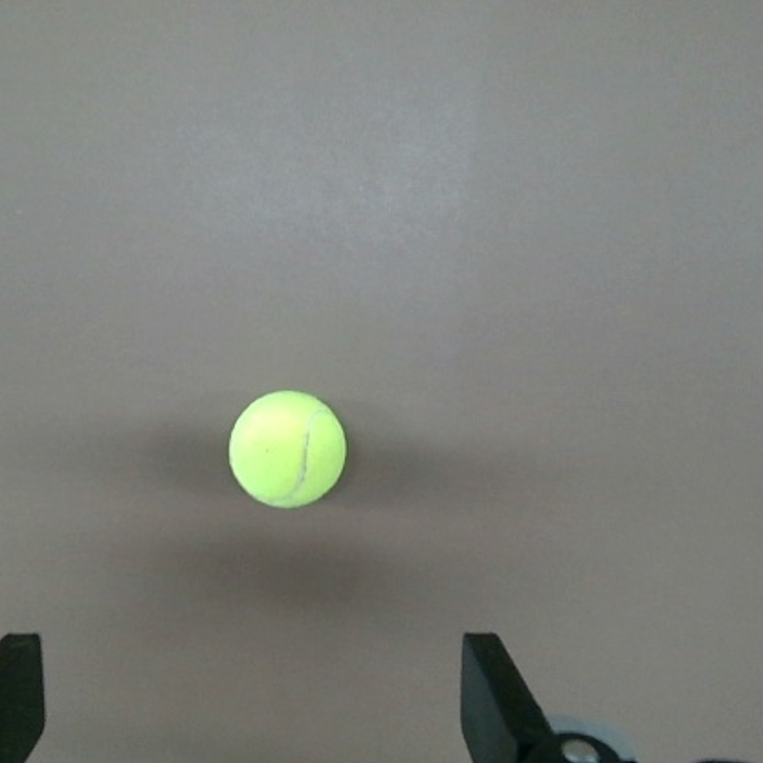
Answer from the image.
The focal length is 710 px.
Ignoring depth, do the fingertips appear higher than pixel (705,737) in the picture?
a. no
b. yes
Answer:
b.
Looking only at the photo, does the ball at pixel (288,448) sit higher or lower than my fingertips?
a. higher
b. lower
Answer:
a.
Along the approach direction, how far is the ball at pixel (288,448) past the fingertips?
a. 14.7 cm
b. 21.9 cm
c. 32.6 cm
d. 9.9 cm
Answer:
b.
